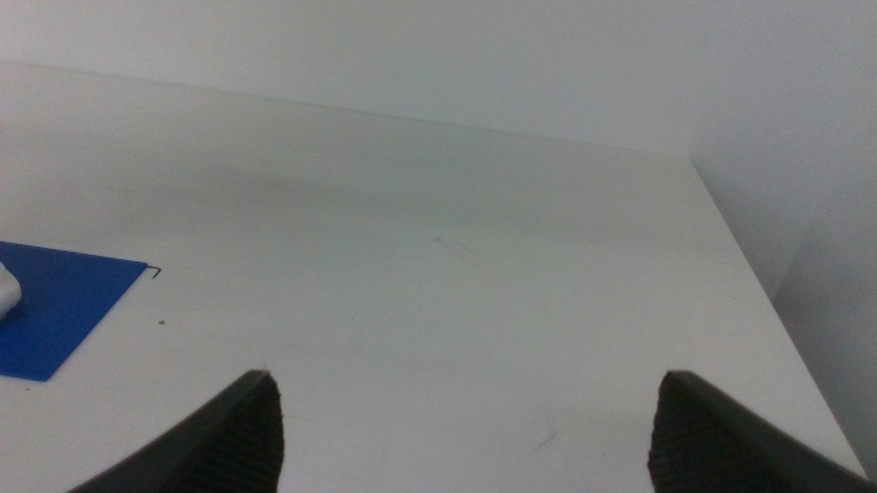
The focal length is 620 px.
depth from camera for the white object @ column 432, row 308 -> ~37.2 cm
